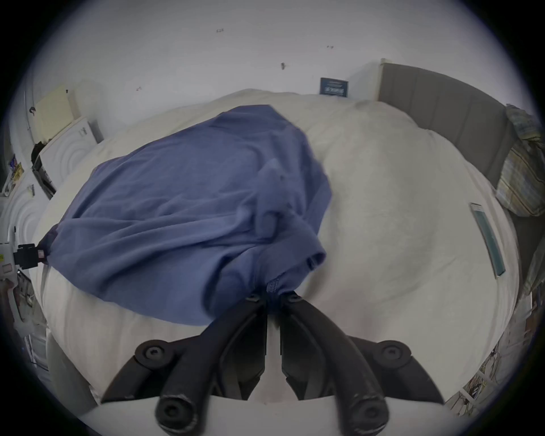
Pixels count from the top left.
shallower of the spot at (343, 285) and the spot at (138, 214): the spot at (343, 285)
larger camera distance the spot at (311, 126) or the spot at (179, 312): the spot at (311, 126)
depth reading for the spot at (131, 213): 16.0 centimetres
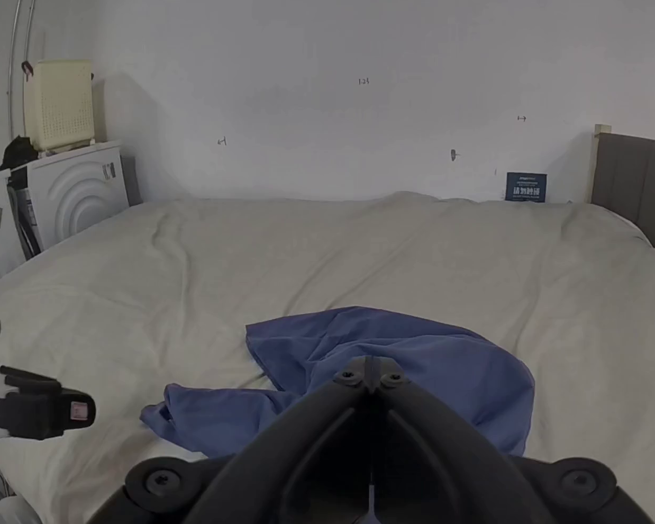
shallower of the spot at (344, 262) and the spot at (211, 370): the spot at (211, 370)
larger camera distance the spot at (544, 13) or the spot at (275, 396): the spot at (544, 13)
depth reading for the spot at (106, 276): 62.7 centimetres
